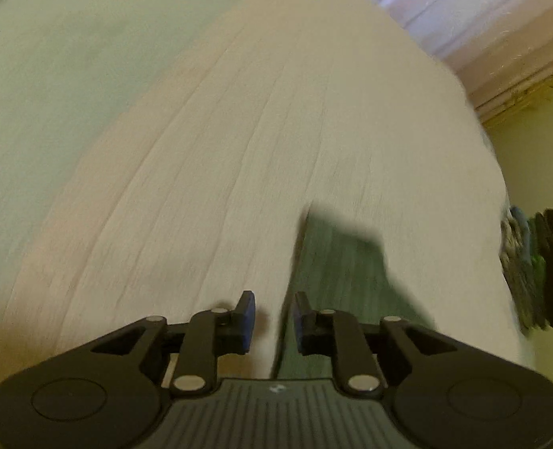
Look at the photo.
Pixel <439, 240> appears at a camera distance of 329 millimeters.
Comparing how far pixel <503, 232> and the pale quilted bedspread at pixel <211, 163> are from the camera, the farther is pixel <503, 232>.
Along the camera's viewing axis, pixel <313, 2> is 408 millimeters out.
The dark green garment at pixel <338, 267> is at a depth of 213 millimeters.
